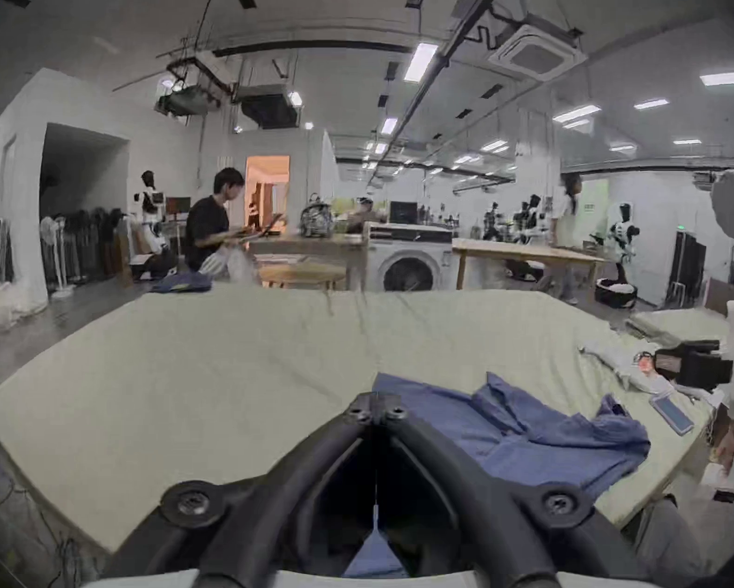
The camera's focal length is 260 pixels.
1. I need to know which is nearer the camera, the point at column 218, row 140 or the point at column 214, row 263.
point at column 214, row 263
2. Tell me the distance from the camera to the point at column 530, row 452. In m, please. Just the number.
0.35
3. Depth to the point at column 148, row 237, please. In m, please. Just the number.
2.83
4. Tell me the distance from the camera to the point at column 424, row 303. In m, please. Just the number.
1.07
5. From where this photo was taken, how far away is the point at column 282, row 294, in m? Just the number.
1.09
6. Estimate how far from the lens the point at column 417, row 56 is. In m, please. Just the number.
2.80
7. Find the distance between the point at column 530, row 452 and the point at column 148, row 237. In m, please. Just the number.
4.28
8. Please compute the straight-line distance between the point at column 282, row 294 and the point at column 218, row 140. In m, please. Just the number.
6.07
